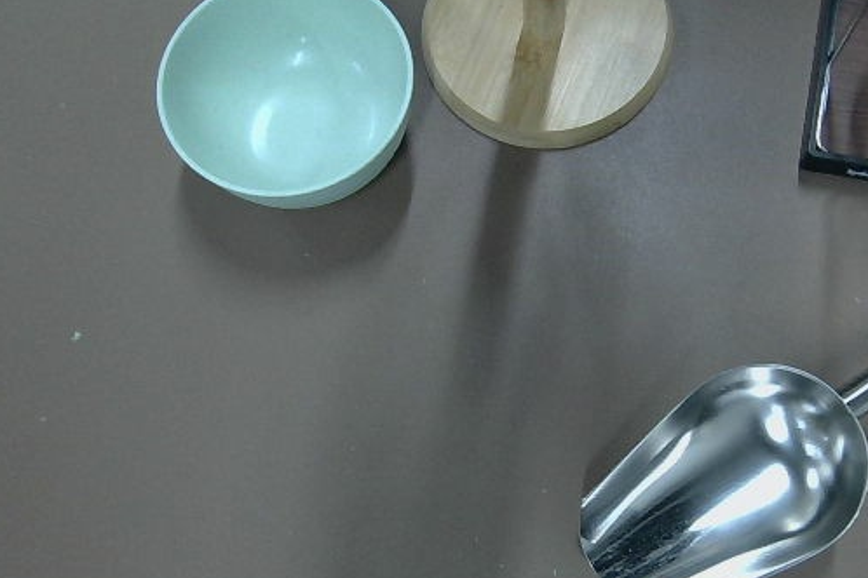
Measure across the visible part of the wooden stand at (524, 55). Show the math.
Real size ~ 14.3 cm
Endpoints: (426, 55), (668, 55)
Size in pixels = 668 - 426 = 242 px
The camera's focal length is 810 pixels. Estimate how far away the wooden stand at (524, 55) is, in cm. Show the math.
Depth = focal length * real size / size in pixels = 810 * 14.3 / 242 = 47.9 cm
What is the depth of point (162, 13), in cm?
49.7
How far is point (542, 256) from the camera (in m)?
0.458
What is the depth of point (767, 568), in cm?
38.6
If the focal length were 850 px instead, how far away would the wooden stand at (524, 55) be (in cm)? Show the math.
Depth = focal length * real size / size in pixels = 850 * 14.3 / 242 = 50.2 cm
